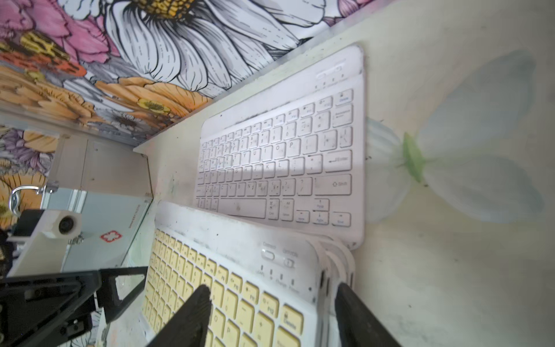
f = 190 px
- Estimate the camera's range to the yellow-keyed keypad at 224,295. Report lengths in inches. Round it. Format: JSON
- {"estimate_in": 6}
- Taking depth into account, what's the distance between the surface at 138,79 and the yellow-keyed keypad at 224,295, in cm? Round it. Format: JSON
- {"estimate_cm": 34}
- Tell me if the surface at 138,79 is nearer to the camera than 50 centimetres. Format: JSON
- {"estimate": true}
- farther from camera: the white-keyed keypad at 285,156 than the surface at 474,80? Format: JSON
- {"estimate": true}
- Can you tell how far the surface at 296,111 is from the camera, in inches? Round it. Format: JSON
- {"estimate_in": 8}
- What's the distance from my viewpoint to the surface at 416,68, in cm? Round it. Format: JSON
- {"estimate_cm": 13}
